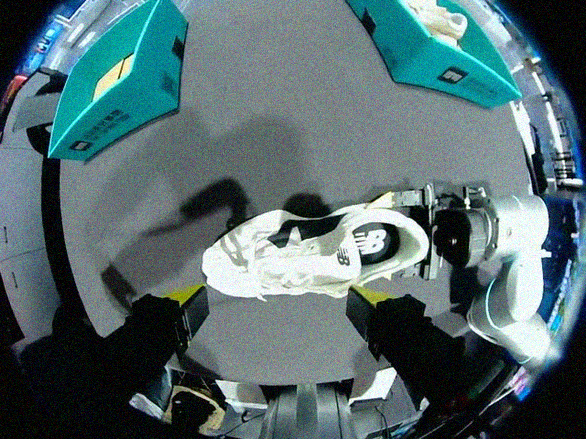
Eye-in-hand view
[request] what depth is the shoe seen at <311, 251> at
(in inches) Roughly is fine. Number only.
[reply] 8
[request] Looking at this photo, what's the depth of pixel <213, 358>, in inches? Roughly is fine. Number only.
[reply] 13
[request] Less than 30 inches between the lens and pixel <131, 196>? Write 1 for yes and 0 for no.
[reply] 1
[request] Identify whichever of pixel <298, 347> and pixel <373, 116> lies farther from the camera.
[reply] pixel <298, 347>
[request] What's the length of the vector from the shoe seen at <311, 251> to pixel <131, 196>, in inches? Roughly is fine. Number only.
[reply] 14
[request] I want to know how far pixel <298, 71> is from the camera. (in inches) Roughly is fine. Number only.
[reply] 10
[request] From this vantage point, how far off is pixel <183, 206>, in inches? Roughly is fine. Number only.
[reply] 11
